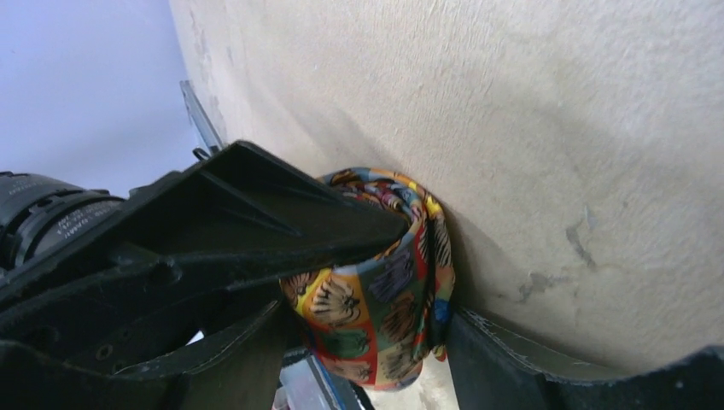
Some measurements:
estimated depth of the surface at (456,52): 10.8 cm
dist the surface at (189,154) to the surface at (361,25): 75.3 cm
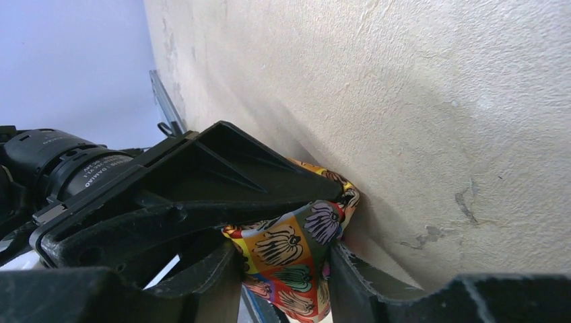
estimated depth of the surface at (277,136): 21.4 cm
dist the surface at (277,136) to the surface at (89,48): 61.1 cm
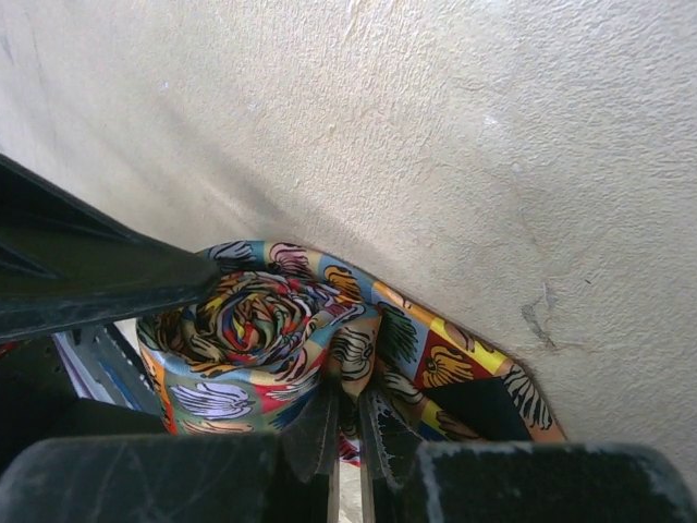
estimated depth of the surface at (291,266): 15.0 cm
dist the surface at (391,159) to the surface at (420,111): 1.5 cm
